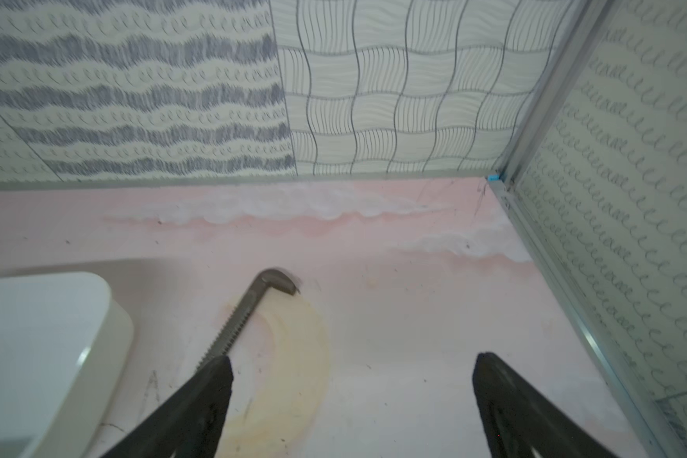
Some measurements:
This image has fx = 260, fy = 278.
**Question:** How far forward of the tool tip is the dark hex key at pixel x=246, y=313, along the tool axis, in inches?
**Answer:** 6.3 inches

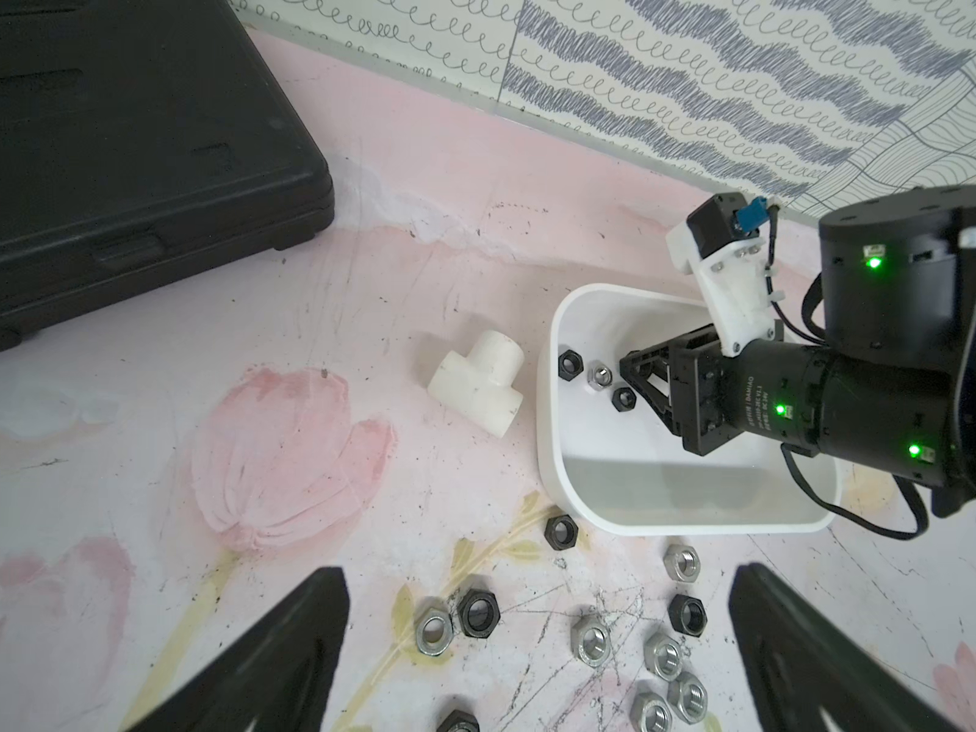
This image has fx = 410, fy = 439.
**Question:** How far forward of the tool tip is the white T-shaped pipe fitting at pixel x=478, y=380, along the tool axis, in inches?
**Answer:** 7.4 inches

